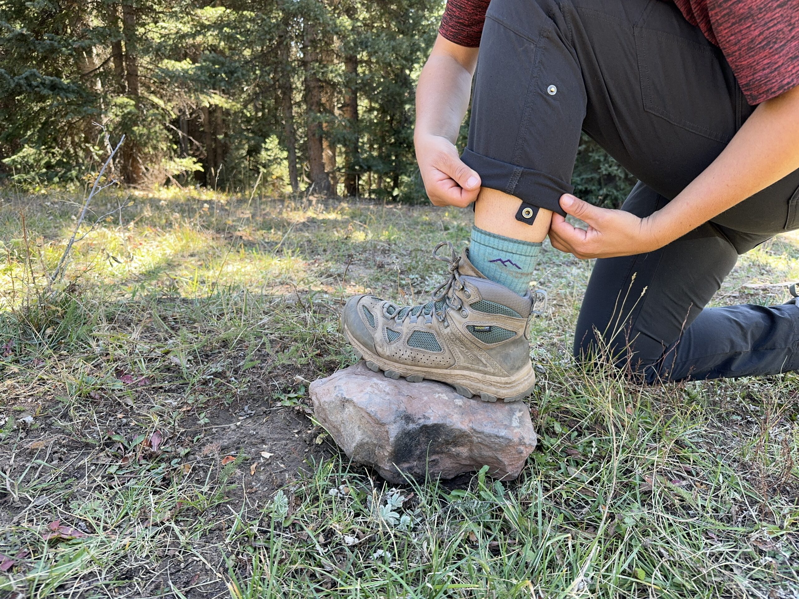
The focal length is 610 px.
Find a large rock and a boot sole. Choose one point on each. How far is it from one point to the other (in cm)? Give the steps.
Large rock: pixel (420, 426), depth ≈ 86.9 cm
Boot sole: pixel (452, 378), depth ≈ 91.6 cm
Offset in the image plane ≈ 8.0 cm
Depth offset = 91.6 - 86.9 = 4.7 cm
Total distance = sqrt(offset in the image plane^2 + depth offset^2) = sqrt(8.0^2 + 4.7^2) = 9.3 cm
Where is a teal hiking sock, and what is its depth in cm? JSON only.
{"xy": [503, 259], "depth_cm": 85.5}
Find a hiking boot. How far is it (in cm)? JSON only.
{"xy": [450, 334], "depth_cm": 88.9}
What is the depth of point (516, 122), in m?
0.79
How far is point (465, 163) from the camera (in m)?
0.85
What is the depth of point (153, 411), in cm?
97.4
